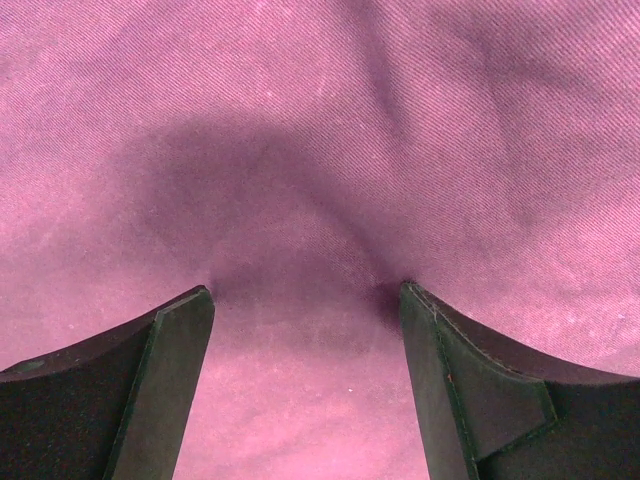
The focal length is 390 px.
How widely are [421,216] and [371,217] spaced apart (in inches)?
0.63

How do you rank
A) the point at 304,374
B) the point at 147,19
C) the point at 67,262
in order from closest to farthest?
the point at 147,19, the point at 67,262, the point at 304,374

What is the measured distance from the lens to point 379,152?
0.383 ft

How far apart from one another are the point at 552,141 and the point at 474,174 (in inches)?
0.89

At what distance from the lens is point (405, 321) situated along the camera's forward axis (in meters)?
0.142

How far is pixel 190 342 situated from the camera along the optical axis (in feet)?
0.406

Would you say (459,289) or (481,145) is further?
(459,289)

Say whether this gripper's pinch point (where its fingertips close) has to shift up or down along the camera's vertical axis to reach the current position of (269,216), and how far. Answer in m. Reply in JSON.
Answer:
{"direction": "up", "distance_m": 0.028}

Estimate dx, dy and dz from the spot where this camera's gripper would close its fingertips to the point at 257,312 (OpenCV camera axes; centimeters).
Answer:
(-1.9, 0.8, 0.4)

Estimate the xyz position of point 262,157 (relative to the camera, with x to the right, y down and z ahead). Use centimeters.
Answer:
(-1.9, -2.7, 12.0)

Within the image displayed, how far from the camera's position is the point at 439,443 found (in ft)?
0.334

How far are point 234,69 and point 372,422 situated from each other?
160mm

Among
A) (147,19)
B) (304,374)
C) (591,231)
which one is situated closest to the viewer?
(147,19)

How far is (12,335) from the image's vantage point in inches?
6.71

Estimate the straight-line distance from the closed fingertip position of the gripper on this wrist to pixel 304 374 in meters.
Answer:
0.043

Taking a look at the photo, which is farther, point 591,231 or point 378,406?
point 378,406

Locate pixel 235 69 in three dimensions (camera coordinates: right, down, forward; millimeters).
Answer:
(-24, -49, 108)

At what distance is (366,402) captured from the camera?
17.6cm

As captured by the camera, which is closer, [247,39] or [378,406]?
[247,39]

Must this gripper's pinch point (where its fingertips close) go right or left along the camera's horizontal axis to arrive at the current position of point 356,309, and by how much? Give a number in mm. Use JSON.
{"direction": "right", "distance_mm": 20}

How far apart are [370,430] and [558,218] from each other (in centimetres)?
12.8

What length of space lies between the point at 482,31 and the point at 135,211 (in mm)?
119

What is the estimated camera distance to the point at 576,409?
48 millimetres

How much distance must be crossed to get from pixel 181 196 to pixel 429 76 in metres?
0.085

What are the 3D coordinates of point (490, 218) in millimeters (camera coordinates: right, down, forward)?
(53, -9, 125)

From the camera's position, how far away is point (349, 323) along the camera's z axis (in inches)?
6.00

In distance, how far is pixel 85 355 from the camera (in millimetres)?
80
